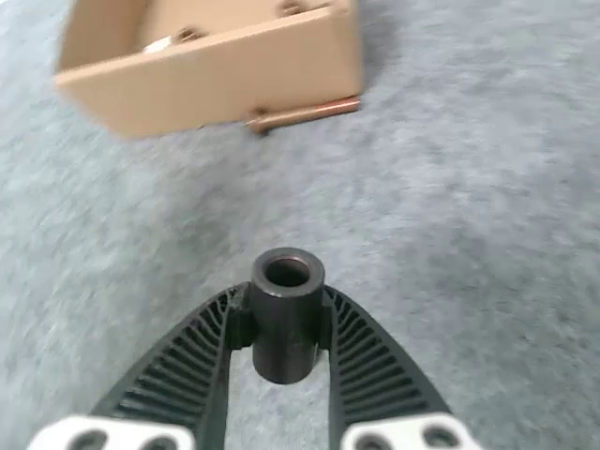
Tell me the distance from the viewpoint to the bolt at <305, 114>. Measure in metres.
About 0.275 m.
Guess how far the point at <256, 147> is from the lens. Measure in metres.
About 0.284 m.
Check whether the point at <497, 243> lies at a greater depth than the point at <213, 359>. (yes/no)
Yes.
Distance of the point at <211, 238> relative to the bolt at <305, 114>? Measure in metres.
About 0.100 m.
